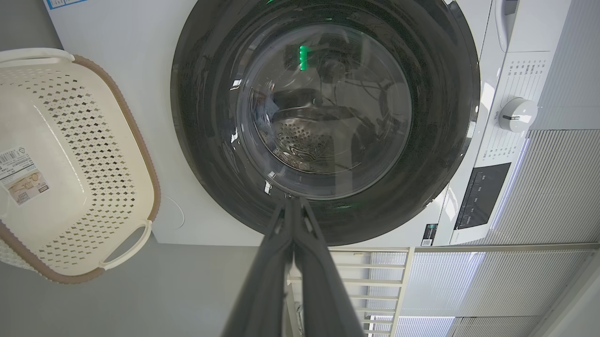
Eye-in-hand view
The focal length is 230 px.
Can you tell how far the point at column 165, row 196 is from the camera? Answer: Somewhere near 480 millimetres.
From where this photo was taken, how far away is the point at column 429, row 92? Answer: Close to 313 millimetres.
Does the point at column 213, row 18 or the point at column 234, row 112 sit farther from the camera? Answer: The point at column 234, row 112, I'd say.
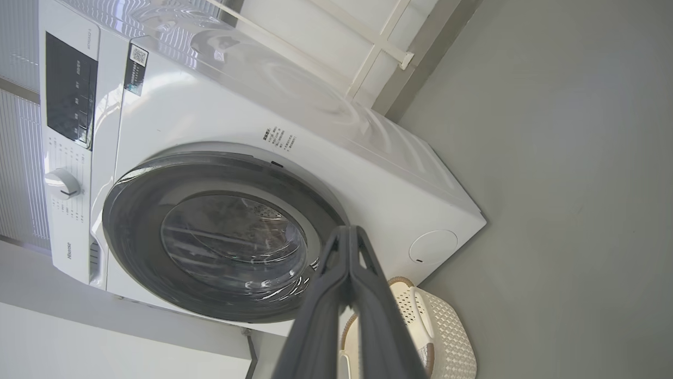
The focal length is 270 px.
Can you tell how far the point at column 464, row 24 is from the camera? Answer: Somewhere near 894 millimetres.
From where this photo was taken, how far away is the point at column 544, row 86? Answer: Close to 536 millimetres.
Does the point at column 386, row 102 or the point at column 508, row 222 sit farther from the camera? Answer: The point at column 386, row 102, I'd say.
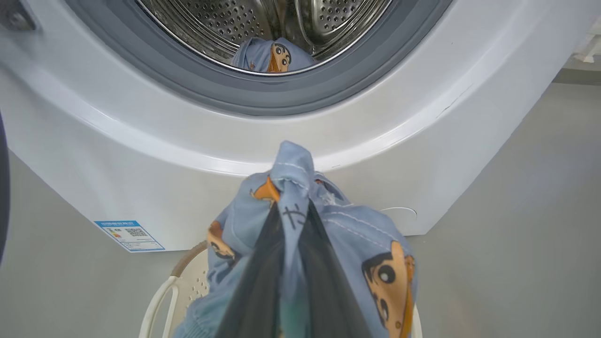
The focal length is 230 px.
Can you tell how far the point at column 123, row 264 is from the camera? Answer: Somewhere near 398 millimetres.
From where this photo was taken, how far away is the point at column 452, row 198? Answer: Close to 356 millimetres.
Does the point at column 535, row 312 or the point at column 340, row 131 sit farther from the camera? Answer: The point at column 535, row 312, I'd say.
